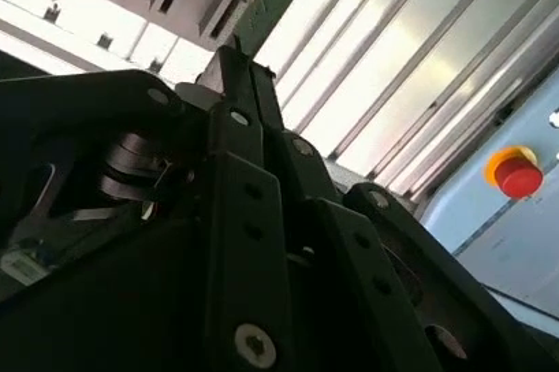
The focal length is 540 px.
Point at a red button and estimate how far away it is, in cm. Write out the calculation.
Position in the image: (520, 178)
Endpoints: (502, 161), (533, 192)
Apparent size = √((533 - 502)² + (192 - 161)²) = 44 px
Real size ≈ 3.0 cm
Distance from the camera = focal length × real size / apparent size = 540 × 3.0 / 44 = 36.8 cm
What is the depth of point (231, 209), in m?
0.088
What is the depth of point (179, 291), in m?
0.076
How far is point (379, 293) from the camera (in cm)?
8.4
